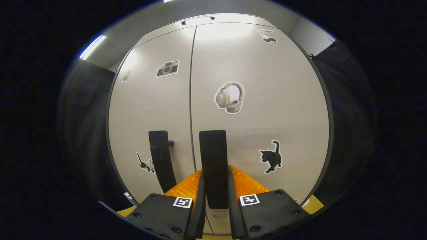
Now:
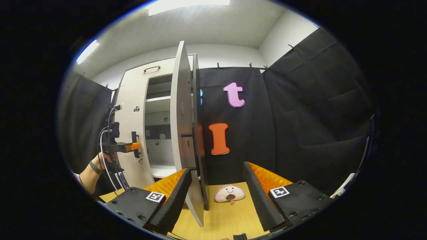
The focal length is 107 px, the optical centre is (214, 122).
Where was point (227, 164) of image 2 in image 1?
hidden
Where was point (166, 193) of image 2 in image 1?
on the gripper
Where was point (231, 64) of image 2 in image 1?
hidden
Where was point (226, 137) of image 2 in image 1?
hidden
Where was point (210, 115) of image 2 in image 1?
hidden
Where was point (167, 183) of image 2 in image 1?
on the gripper
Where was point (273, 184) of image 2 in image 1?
on the gripper
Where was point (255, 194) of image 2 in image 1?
on the gripper
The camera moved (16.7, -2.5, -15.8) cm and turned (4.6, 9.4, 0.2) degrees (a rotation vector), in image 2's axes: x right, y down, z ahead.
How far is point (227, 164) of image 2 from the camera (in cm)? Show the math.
Match in image 1: hidden, so can't triangulate
Depth ≈ 64.6 cm
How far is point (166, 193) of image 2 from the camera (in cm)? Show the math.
Match in image 1: it moves with the camera, so can't triangulate
Depth ≈ 7.2 cm
